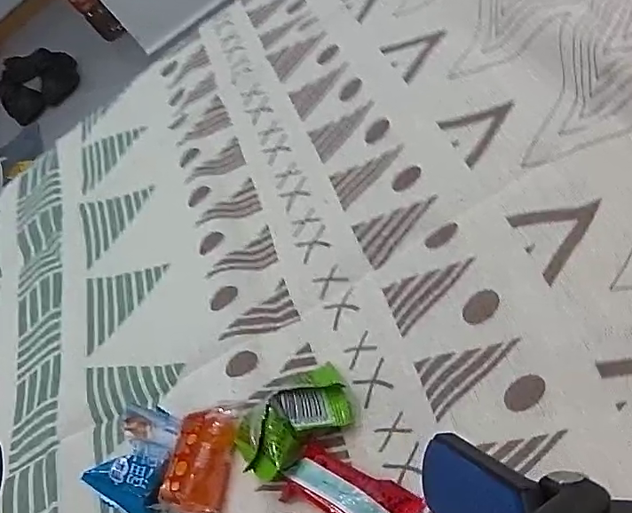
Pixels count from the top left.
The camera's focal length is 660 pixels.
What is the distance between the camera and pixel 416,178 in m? 0.344 m
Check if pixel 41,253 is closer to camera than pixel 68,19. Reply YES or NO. YES
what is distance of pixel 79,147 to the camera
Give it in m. 0.568 m
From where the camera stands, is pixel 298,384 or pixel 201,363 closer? pixel 298,384
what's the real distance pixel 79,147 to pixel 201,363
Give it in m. 0.307 m
